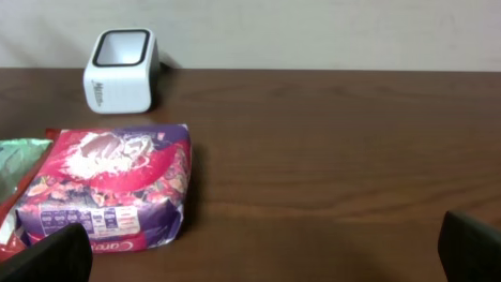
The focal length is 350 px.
Q1. For someone being photographed and looking back at this camera, is the white barcode scanner on their right or left?
A1. right

Q2. If the photo were rotated 180 degrees, would the white barcode scanner be to the right or left of the green packet near column 1, row 160?
A2. left

Q3. If the green packet near column 1, row 160 must end up exactly halfway across the photo, which way does it travel, right or left?
A3. right

Q4. If a horizontal line sweeps up the photo from its bottom edge, which would it touch first, the white barcode scanner or the green packet near column 1, row 160?
A4. the green packet

